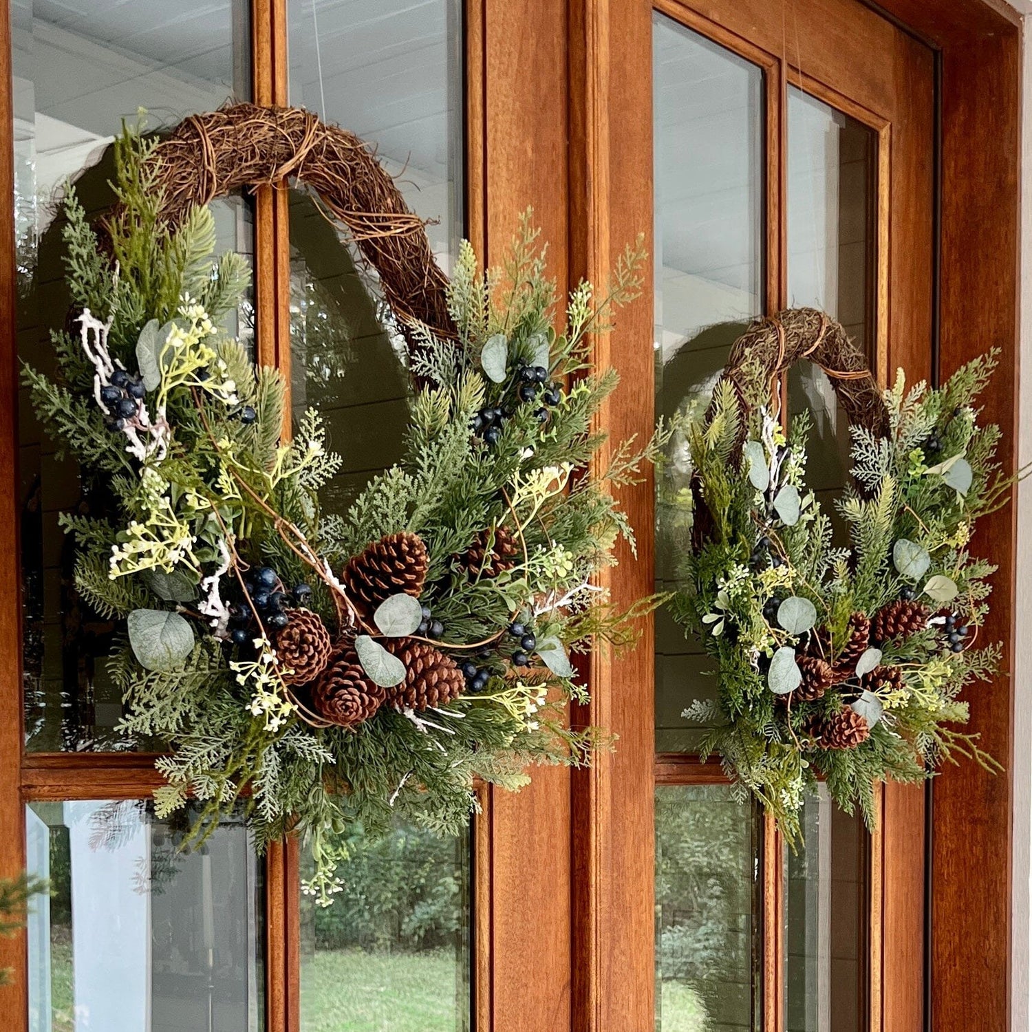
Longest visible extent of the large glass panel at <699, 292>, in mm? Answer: 798 mm
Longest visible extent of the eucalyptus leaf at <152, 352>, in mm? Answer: 54 mm
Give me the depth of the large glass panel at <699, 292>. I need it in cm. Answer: 226.0 cm
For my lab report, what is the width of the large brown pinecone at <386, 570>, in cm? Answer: 5.8 cm
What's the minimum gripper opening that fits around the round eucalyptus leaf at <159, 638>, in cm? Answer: 4.9 cm
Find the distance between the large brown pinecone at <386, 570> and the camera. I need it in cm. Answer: 159.3 cm
